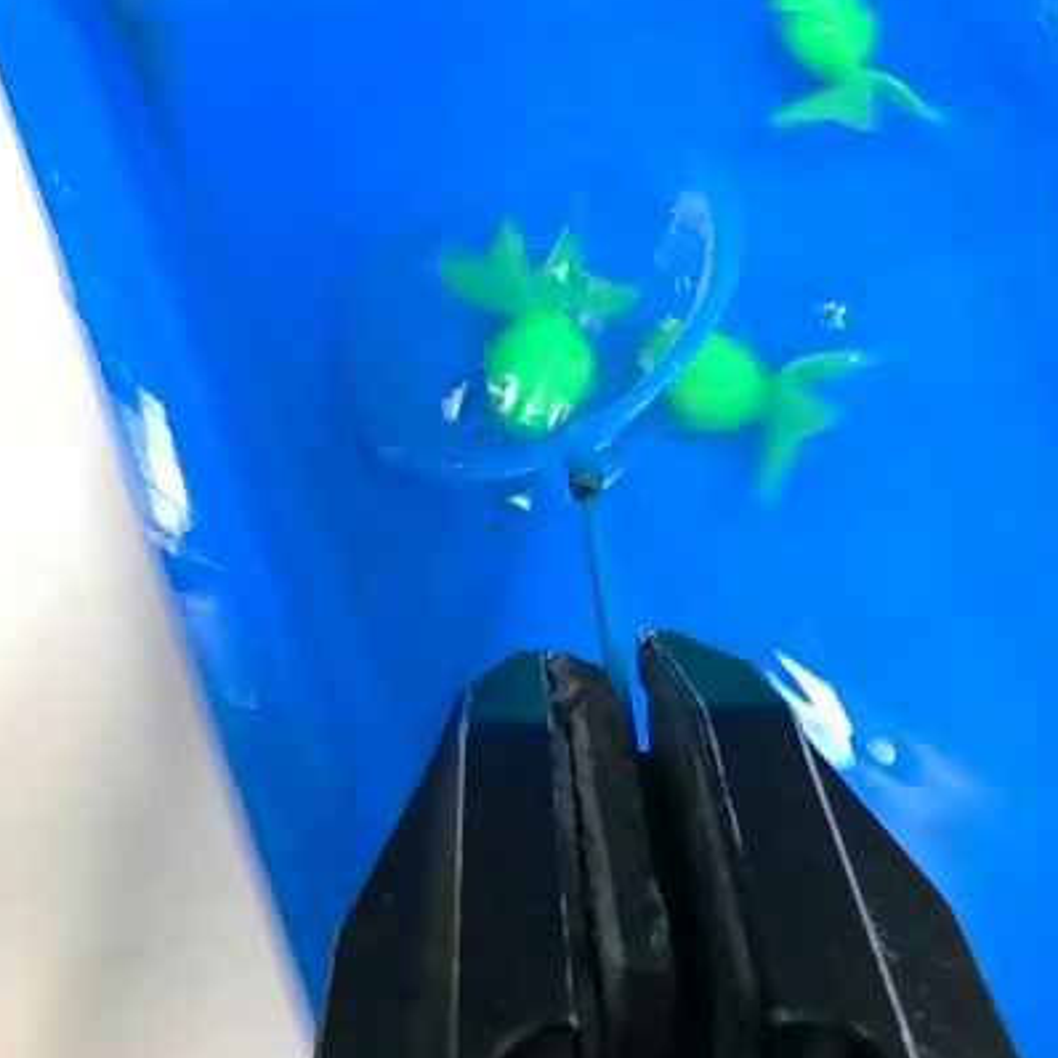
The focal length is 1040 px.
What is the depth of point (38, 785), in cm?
17.0
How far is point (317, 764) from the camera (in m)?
0.115
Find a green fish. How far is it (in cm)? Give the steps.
Pixel: (540, 365)
Edge pixels: (491, 417), (578, 330)
Size in pixels = √((578 - 491)² + (417 - 330)²) = 123 px
Real size ≈ 2.0 cm
Distance = focal length · real size / size in pixels = 1040 · 2.0 / 123 = 16.9 cm
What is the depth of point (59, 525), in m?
0.181
